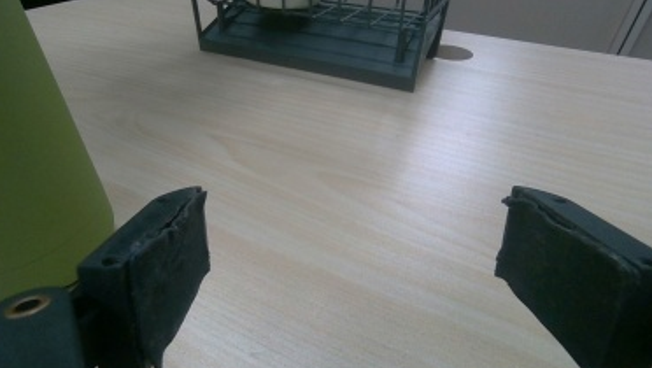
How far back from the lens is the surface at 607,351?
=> The depth is 6.8 cm.
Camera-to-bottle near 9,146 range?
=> It's 12.3 cm away.
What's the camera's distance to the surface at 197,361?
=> It's about 13.9 cm away.
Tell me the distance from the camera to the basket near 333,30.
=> It's about 36.7 cm away.
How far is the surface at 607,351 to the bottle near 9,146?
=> Roughly 16.9 cm.
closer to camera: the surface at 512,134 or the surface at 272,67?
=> The surface at 512,134 is in front.
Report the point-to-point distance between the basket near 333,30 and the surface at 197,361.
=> Close to 31.7 cm.
